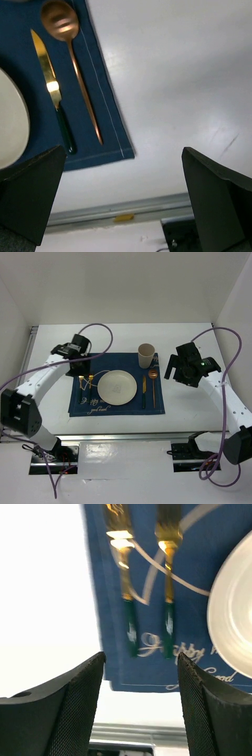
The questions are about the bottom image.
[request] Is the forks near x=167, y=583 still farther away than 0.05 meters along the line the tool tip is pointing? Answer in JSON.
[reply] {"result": true}
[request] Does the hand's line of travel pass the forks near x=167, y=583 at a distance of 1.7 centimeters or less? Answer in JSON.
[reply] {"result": false}
